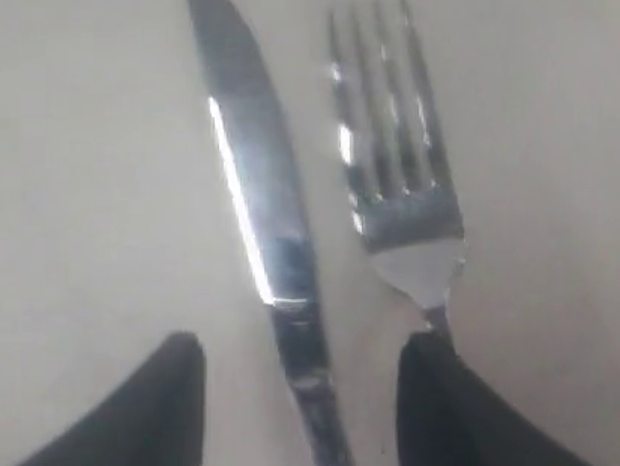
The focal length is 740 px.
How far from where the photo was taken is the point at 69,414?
0.202 metres

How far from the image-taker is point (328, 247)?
19.4cm

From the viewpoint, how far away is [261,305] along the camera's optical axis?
0.644 ft

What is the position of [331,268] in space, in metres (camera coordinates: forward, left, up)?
(0.194, -0.006, -0.009)

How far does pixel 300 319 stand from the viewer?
0.195 m

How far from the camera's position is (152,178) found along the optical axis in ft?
0.655

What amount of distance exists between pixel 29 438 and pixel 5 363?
21 millimetres

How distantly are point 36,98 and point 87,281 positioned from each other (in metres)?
0.052

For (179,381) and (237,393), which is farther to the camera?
(237,393)

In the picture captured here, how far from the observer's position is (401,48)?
0.631ft

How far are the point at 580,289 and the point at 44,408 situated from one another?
5.69 inches

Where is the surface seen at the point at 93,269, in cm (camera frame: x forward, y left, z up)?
(20.1, 5.9, -1.0)

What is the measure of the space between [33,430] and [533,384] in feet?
0.435

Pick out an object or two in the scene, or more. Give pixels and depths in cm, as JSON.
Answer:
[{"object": "fork", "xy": [394, 148], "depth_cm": 19.2}, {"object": "table", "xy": [8, 104], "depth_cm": 20.3}, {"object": "knife", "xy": [255, 179], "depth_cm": 19.7}]

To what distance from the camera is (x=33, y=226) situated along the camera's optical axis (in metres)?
0.203

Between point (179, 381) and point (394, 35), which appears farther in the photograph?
point (394, 35)

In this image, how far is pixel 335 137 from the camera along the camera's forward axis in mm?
194
